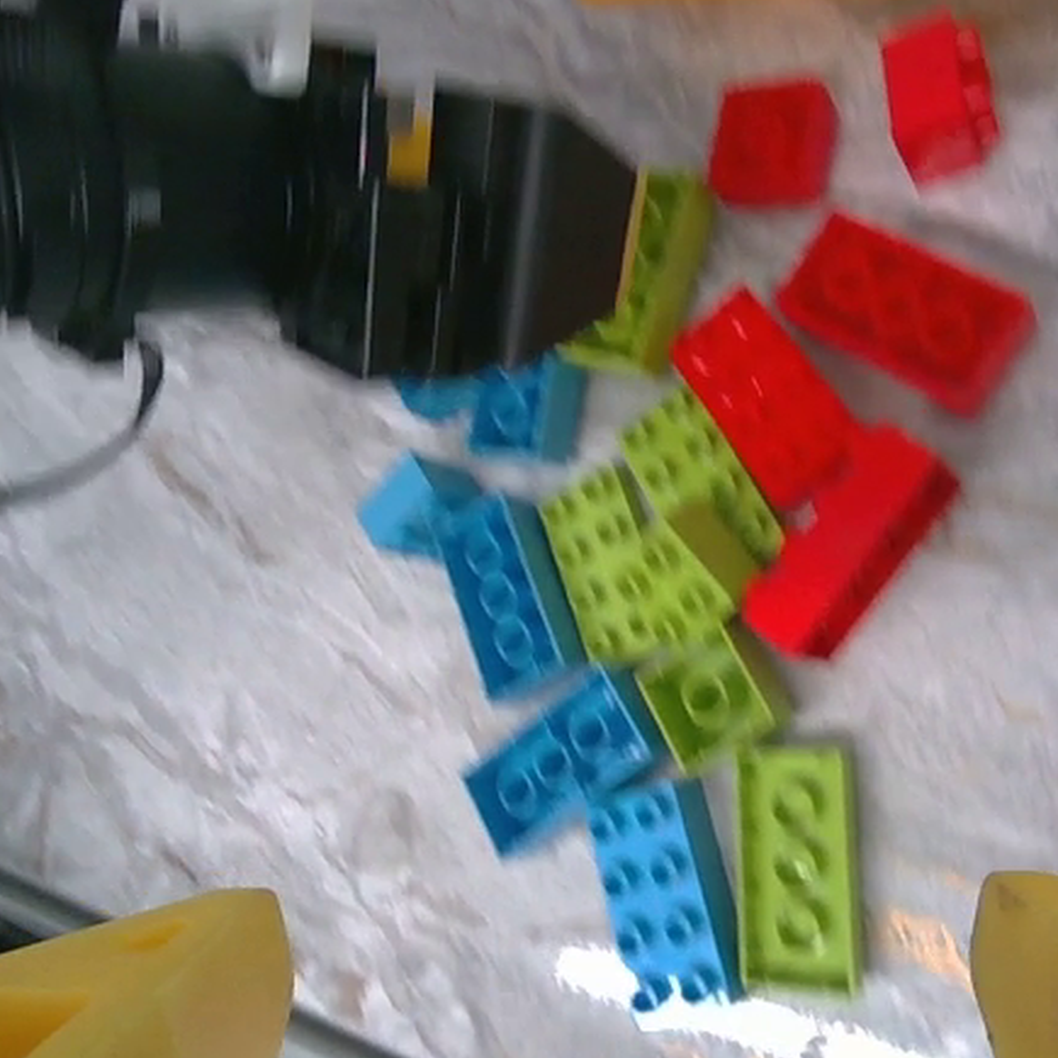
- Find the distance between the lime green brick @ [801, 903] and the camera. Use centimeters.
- 26 centimeters
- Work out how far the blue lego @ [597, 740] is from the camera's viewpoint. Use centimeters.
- 29 centimeters
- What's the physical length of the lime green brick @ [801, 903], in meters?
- 0.06 meters
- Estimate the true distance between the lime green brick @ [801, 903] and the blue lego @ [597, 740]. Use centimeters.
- 8 centimeters
